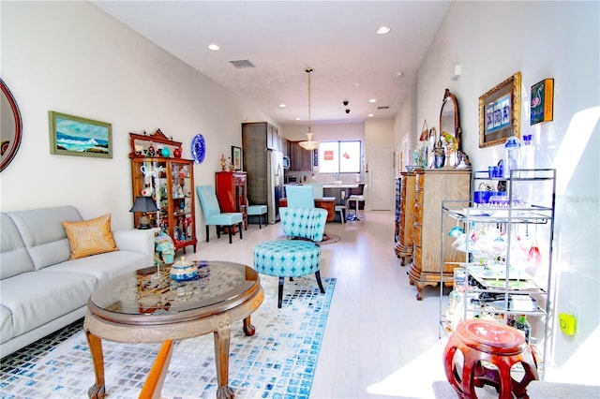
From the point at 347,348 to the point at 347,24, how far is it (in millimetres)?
3663

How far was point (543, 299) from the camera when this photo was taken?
1988 mm

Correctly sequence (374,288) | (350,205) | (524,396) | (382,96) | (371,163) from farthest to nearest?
(371,163) > (350,205) > (382,96) > (374,288) > (524,396)

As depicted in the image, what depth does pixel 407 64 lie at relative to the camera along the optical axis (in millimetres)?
5441

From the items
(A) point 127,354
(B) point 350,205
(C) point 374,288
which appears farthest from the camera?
(B) point 350,205

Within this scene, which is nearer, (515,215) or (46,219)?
(515,215)

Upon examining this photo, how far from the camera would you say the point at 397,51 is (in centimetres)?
490

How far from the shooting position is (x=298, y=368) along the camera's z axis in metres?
1.98

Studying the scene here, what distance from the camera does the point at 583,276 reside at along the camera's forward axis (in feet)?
5.10

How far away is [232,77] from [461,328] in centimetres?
588

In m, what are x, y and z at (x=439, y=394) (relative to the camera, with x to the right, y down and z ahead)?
(0.43, 0.60, 1.00)

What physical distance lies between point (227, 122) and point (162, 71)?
89.4 inches

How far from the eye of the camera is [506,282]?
5.90 feet

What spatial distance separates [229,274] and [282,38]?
3500 mm

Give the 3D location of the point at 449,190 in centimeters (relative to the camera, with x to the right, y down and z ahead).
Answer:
(139, -8, 300)

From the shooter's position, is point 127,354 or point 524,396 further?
point 127,354

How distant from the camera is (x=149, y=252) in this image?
10.8ft

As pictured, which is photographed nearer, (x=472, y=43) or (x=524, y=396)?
(x=524, y=396)

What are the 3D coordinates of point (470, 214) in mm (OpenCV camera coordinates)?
(1039, 94, 1976)

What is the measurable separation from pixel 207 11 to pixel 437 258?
3.61 meters

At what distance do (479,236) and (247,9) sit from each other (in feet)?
10.9

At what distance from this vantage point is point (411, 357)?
6.88 feet

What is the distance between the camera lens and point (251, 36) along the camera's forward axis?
431cm
